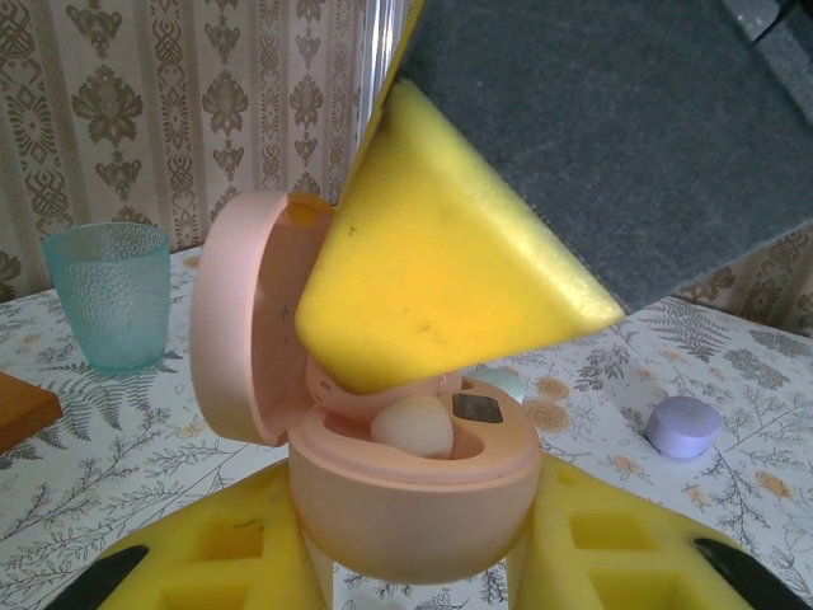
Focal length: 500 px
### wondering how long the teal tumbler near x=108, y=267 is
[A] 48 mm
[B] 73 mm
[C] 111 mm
[C] 111 mm

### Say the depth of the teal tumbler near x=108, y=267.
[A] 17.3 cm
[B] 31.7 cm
[B] 31.7 cm

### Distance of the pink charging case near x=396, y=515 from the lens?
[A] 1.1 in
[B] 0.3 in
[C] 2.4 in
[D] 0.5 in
[C] 2.4 in

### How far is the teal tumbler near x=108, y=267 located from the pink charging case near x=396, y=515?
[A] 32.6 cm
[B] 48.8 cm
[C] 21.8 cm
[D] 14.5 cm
[A] 32.6 cm

